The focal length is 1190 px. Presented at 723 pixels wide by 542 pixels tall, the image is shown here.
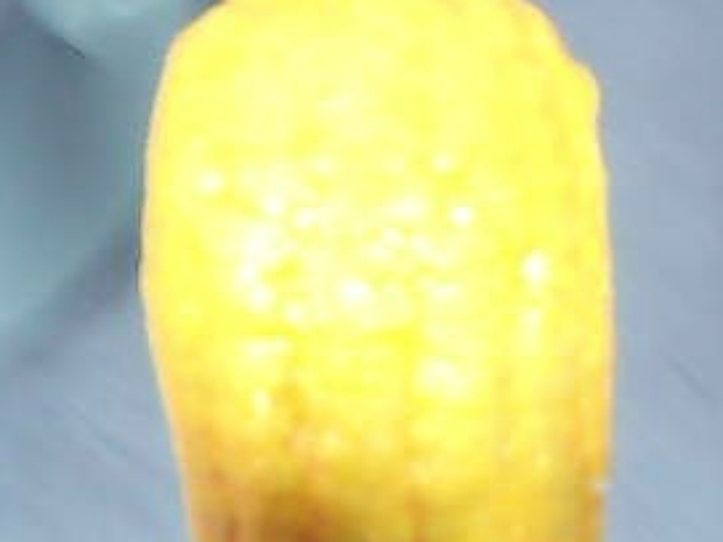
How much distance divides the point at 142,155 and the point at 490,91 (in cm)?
24.8

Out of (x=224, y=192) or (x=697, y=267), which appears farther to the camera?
(x=697, y=267)

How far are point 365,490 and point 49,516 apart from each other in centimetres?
30.3

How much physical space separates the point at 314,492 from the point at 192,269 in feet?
0.07

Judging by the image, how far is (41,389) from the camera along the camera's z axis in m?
0.39

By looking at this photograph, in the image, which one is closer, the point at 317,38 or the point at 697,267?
the point at 317,38

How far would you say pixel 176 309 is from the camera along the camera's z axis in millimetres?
106

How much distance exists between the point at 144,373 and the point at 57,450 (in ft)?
0.12

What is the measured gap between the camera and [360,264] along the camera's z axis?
10.0 cm

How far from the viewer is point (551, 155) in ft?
0.34

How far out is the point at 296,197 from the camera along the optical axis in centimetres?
10.0

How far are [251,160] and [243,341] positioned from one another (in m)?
0.01

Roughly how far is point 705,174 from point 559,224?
11.37 inches

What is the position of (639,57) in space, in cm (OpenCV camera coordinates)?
(8.9, -6.8, 38.8)

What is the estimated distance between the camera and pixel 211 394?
0.10 metres

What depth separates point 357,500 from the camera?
103mm

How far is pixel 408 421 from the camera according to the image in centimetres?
10.1

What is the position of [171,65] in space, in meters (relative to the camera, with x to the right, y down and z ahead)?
(-0.017, -0.018, 0.112)

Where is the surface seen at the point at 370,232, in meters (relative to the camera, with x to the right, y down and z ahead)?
(0.001, -0.003, 0.100)

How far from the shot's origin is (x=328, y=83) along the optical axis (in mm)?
103
